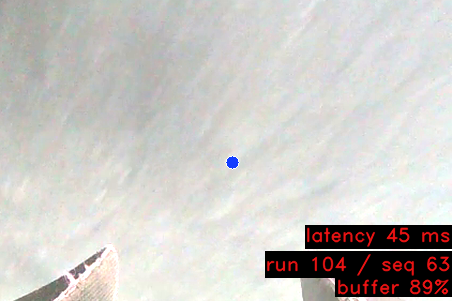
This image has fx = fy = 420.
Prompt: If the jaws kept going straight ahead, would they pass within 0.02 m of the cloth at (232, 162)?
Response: No

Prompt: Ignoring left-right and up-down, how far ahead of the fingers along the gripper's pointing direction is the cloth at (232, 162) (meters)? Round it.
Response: 0.08 m

